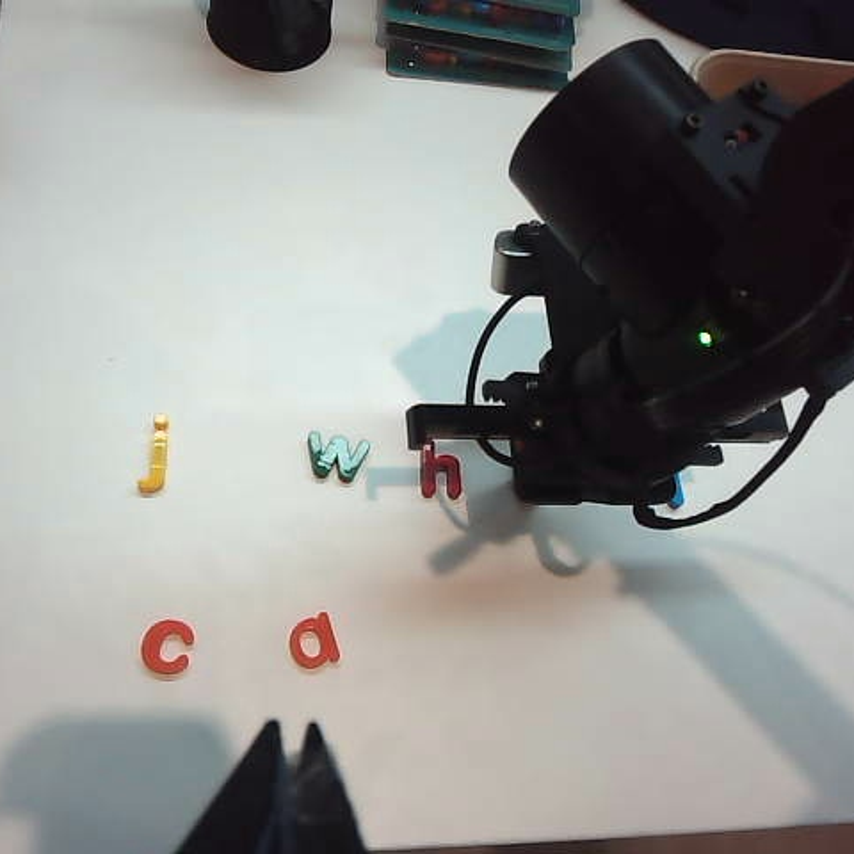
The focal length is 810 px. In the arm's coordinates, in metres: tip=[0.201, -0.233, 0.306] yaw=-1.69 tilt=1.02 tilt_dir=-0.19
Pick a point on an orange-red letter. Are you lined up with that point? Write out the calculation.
Orange-red letter: pixel (321, 627)
Spot straight below the gripper: (254, 847)
Offset right in the picture ≈ 0.022 m
Offset up in the picture ≈ 0.092 m
Picture right, in the arm's axes = (cos(yaw), sin(yaw)) = (cos(-1.69), sin(-1.69)) = (-0.119, -0.993)
Picture up, in the arm's axes = (-sin(yaw), cos(yaw)) = (0.993, -0.119)
Move = offset right * picture right + offset up * picture up = 0.022 * (-0.119, -0.993) + 0.092 * (0.993, -0.119) = (0.089, -0.033) m
Goal = tip + move = (0.201, -0.233) + (0.089, -0.033) = (0.290, -0.266) m
Distance to move = sqrt(0.089^2 + (-0.033)^2) = 0.095 m
Lined up (within 0.02 m)? 0.095 >= 0.02, so no
